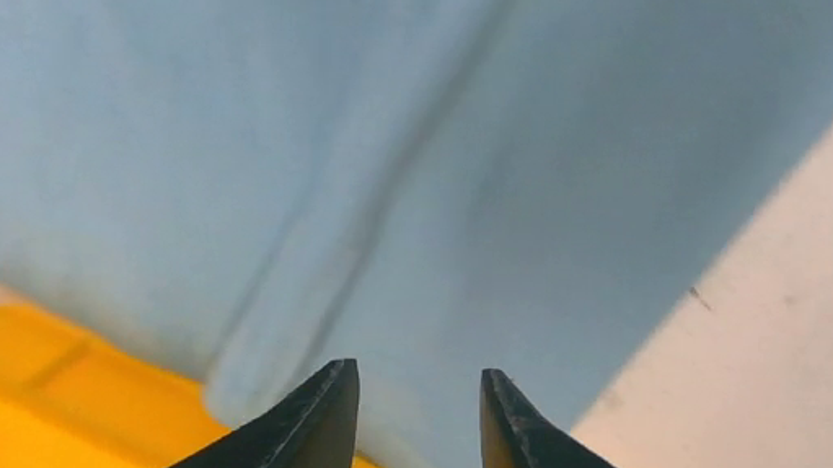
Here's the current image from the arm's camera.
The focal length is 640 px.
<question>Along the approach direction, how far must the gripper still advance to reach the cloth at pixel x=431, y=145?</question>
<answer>0.098 m</answer>
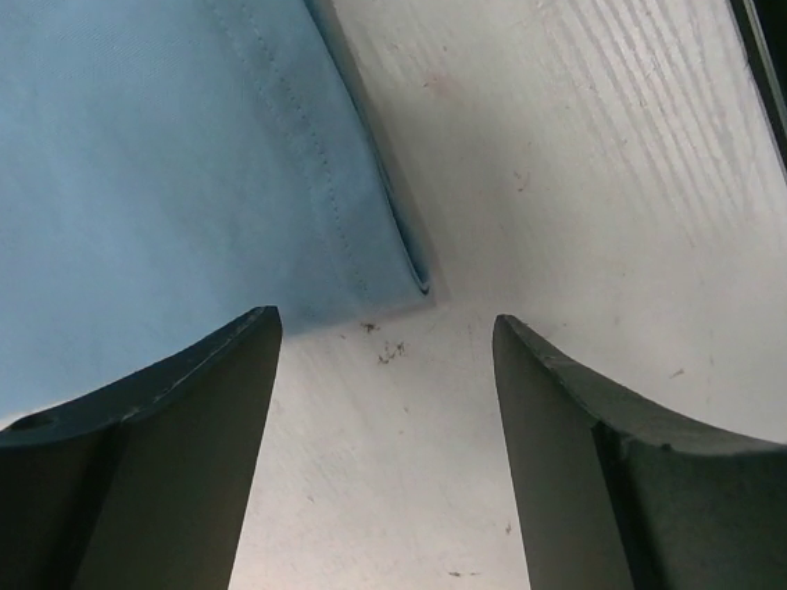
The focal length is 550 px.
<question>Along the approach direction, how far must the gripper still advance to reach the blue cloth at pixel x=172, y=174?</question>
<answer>0.040 m</answer>
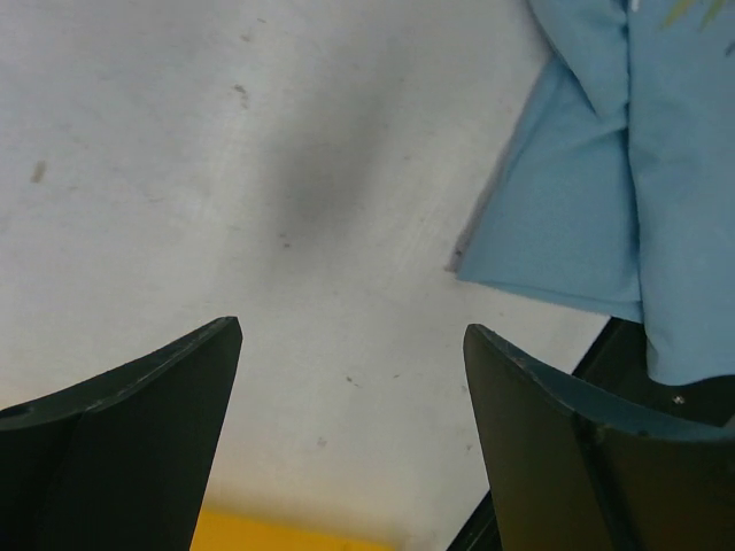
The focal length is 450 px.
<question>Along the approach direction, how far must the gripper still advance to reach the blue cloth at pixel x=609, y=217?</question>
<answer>0.124 m</answer>
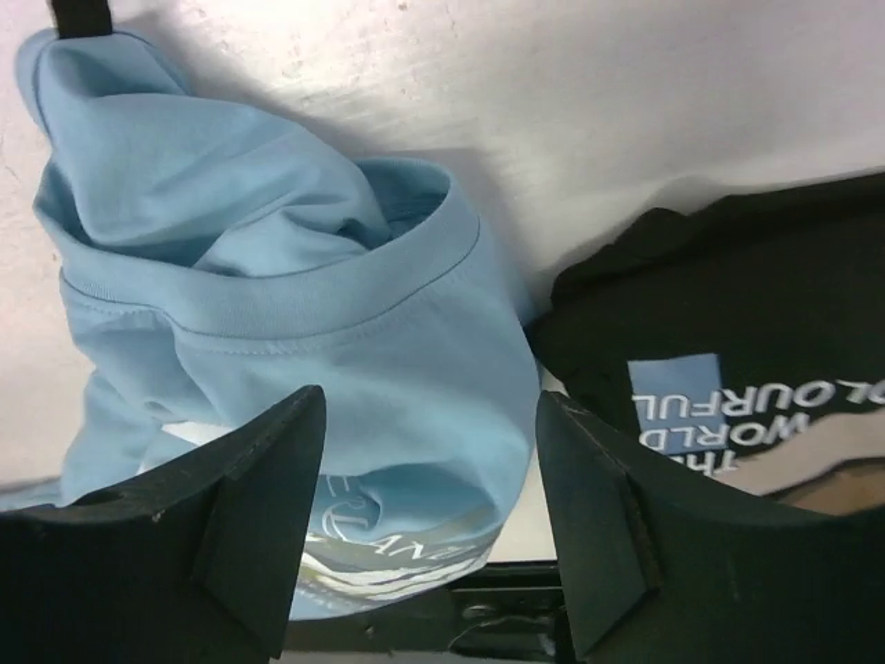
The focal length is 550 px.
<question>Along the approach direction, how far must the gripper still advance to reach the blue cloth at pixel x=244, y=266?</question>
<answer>0.043 m</answer>
